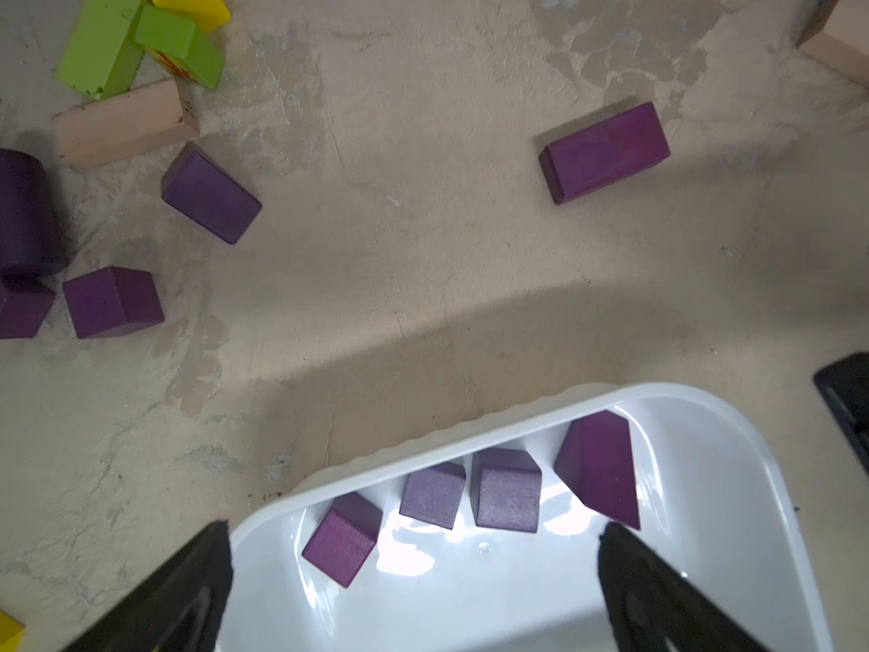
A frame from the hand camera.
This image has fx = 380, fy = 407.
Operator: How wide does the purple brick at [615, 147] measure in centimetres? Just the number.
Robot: 3.0
